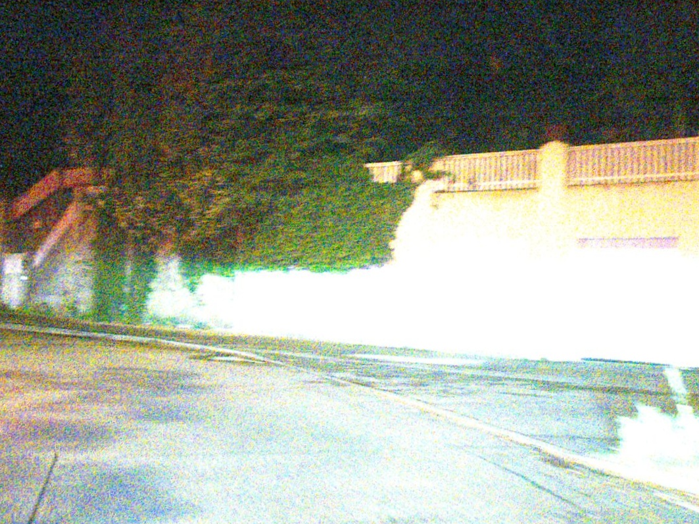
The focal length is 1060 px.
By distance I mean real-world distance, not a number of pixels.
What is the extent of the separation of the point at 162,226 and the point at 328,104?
552 cm

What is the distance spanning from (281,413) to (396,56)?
1355 centimetres

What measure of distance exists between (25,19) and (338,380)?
2809 cm

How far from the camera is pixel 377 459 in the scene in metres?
8.46

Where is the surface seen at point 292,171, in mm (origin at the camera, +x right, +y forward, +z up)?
(-1255, 23533, 1918)

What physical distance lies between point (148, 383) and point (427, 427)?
4.87 metres

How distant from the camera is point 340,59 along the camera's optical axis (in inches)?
930

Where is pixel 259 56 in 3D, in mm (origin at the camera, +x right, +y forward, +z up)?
(-2023, 23952, 4417)

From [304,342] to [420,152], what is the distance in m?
5.89

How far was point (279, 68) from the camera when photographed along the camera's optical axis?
2471 centimetres

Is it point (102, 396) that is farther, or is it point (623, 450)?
point (102, 396)

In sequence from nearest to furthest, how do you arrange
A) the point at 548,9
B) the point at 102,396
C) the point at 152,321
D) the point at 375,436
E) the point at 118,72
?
the point at 375,436
the point at 102,396
the point at 548,9
the point at 118,72
the point at 152,321

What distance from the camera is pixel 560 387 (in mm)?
14636

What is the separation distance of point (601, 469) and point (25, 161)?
3181cm

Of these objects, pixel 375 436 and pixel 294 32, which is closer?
pixel 375 436

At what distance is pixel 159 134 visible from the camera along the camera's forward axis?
2636cm

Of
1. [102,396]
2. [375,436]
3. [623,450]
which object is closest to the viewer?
[623,450]

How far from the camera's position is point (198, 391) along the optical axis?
43.6 feet

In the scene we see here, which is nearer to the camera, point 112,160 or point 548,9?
point 548,9

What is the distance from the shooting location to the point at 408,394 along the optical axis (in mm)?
13425

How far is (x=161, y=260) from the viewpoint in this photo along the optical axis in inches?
1114

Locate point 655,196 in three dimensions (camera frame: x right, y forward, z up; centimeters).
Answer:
(518, 1769, 106)

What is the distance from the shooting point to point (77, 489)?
23.6 ft
